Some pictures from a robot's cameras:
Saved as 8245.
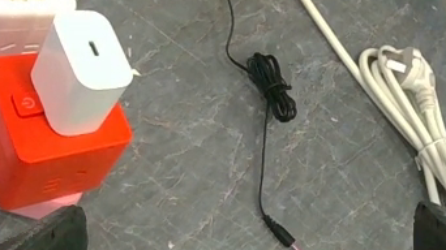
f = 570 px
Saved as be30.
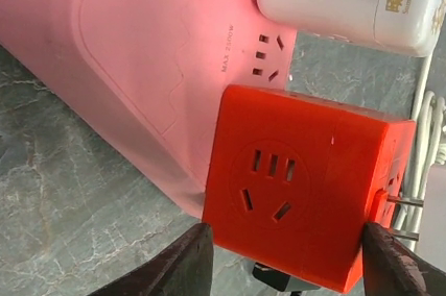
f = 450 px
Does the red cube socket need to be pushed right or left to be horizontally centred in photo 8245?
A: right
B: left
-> A
